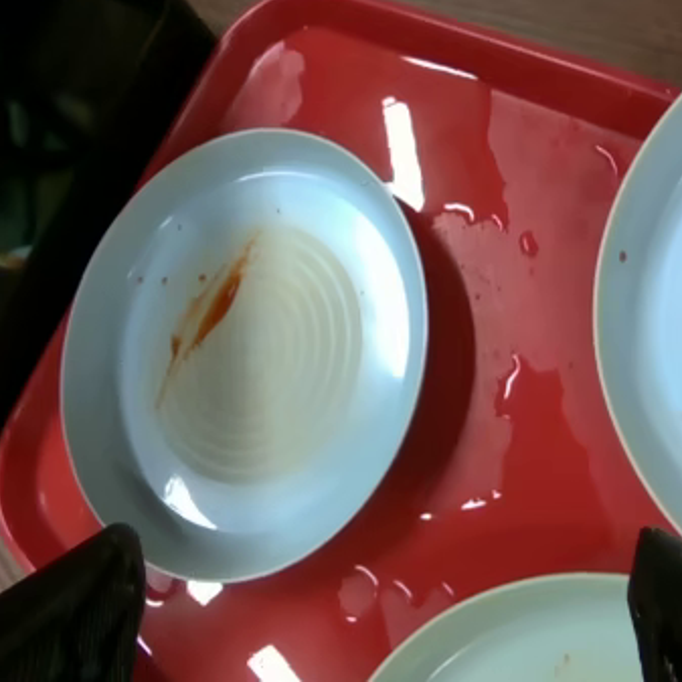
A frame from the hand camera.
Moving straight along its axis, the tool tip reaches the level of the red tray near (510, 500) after 10.5 cm.
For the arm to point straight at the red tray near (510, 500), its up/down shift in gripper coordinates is 7.9 cm down.
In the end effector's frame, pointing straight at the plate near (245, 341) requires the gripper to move down.
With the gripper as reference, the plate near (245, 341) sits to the left.
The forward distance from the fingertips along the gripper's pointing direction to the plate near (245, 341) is 18.1 cm.
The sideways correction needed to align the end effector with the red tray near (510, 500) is 4.2 cm right.
